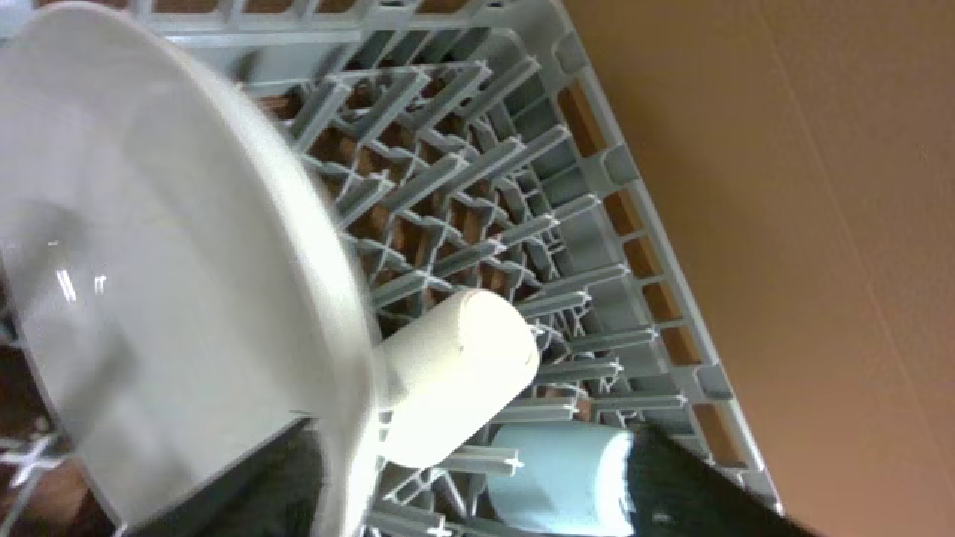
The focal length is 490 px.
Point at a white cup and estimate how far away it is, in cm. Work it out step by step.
Pixel: (454, 372)
Edge pixels: (403, 328), (483, 422)
Apparent span = √((483 − 403)² + (422 − 328)²) = 123 px
True span ≈ 6.5 cm
Depth = focal length × true span / apparent span = 490 × 6.5 / 123 = 25.9 cm
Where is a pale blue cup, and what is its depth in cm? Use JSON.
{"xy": [560, 470], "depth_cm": 28.1}
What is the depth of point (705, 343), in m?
0.384
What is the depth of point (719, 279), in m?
0.504
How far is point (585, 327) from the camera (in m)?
0.437
